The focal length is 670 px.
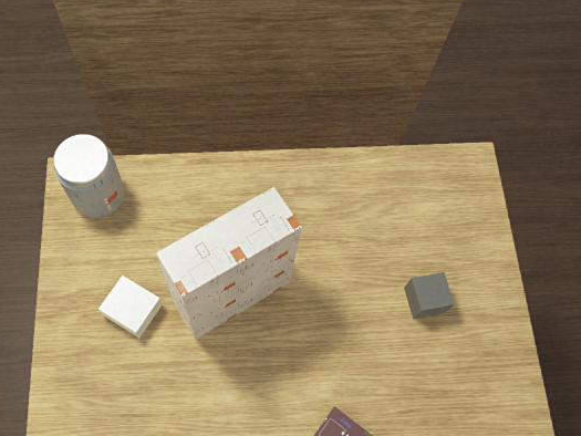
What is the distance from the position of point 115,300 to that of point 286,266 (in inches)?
9.74

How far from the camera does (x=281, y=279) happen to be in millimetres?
945

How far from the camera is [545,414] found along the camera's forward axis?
944mm

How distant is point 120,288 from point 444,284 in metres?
0.459

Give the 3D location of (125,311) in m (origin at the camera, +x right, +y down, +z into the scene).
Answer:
(-0.231, 0.131, 0.923)

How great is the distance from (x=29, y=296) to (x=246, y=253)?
1.075 meters

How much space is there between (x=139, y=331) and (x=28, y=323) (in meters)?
0.822

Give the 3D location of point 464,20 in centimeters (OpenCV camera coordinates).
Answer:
(52.5, -59.9, 206.0)

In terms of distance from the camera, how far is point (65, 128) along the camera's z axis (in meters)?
1.831

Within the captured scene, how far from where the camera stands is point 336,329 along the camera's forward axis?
0.970m

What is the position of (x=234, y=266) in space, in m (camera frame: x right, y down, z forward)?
(-0.065, 0.055, 0.762)

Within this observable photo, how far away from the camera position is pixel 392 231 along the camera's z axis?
103.5 cm

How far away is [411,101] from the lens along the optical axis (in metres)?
1.559

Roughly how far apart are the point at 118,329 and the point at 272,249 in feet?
0.980

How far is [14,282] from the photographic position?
165.4 cm

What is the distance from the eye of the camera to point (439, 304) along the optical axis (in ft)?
3.097

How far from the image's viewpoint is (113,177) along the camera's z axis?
0.945m
